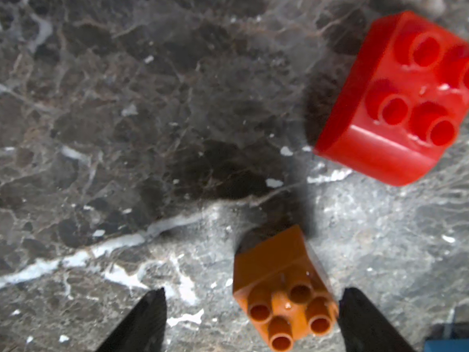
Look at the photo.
If the orange brick at x=283, y=295 were pushed sideways until it fit snugly against the small red four-stud plastic brick at x=420, y=74, which way would it travel in the photo, right or left?
right
Asked which side of the small red four-stud plastic brick at x=420, y=74 the orange brick at x=283, y=295 is on, which answer would be a lie, left or right?
right
If the image were displayed upside down on a monitor, which of the small red four-stud plastic brick at x=420, y=74 or the orange brick at x=283, y=295 would a viewer see further up the screen?
the orange brick
